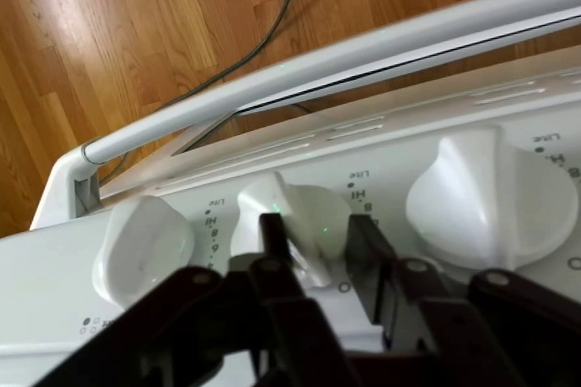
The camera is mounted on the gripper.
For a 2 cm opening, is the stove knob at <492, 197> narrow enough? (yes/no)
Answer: No.
